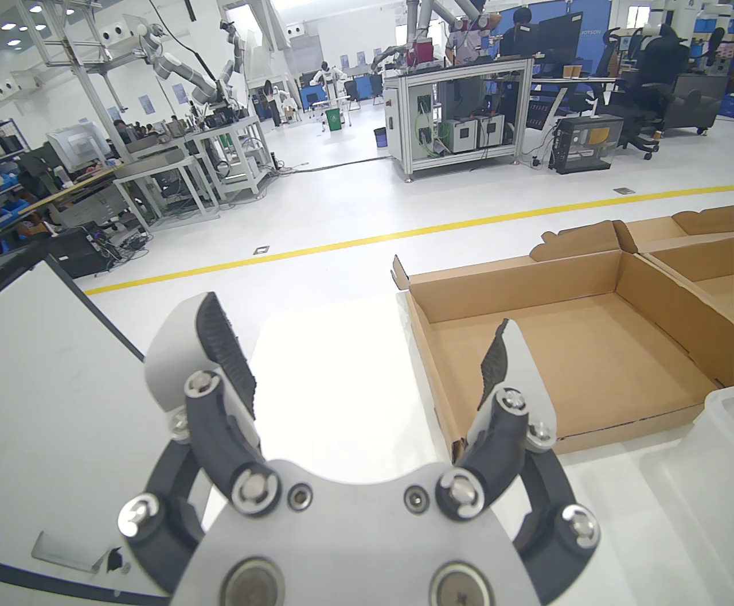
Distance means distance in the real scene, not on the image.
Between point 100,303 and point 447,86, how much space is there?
3742 mm

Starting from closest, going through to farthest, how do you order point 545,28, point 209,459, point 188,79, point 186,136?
point 209,459, point 545,28, point 188,79, point 186,136

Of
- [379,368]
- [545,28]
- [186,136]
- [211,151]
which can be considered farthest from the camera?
[211,151]

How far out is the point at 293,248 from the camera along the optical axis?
2.237m

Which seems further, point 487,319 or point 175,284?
point 175,284

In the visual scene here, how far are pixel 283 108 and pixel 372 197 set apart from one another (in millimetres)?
4736

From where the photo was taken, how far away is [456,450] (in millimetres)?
224

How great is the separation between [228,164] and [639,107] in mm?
4570

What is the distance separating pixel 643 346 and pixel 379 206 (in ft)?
7.964

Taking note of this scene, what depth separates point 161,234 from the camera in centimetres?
305.3

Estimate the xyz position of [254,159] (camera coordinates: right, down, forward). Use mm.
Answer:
(-1403, -2013, 3675)

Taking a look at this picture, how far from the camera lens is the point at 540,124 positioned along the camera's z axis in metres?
2.605

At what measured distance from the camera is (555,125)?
2.402 m

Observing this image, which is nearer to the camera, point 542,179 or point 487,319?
point 487,319

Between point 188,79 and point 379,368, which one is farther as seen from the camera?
point 188,79

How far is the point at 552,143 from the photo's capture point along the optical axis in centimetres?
259.8

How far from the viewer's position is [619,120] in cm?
224.6

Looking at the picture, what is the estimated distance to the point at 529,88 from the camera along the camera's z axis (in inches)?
94.90

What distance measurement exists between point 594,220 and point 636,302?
6.569ft

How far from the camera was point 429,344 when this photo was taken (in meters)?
0.311

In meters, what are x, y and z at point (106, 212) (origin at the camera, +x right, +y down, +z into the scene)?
(-2.954, -1.111, 3.062)

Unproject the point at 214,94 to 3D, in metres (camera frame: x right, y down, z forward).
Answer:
(-1.589, -2.352, 2.907)

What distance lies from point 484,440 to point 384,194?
291.9 centimetres
